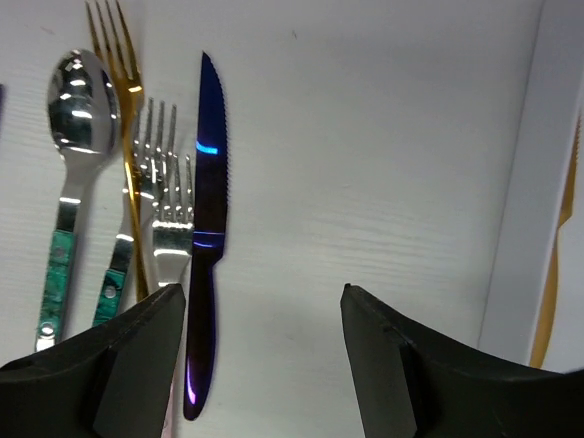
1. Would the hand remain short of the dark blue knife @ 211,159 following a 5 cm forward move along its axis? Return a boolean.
True
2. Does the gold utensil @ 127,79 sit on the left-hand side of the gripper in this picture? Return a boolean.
True
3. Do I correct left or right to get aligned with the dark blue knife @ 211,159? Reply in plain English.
To grasp the dark blue knife @ 211,159, the jaws have to slide left.
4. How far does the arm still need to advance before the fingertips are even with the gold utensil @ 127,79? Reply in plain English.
Moving straight along its axis, the tool tip reaches the level of the gold utensil @ 127,79 after 12.9 cm.
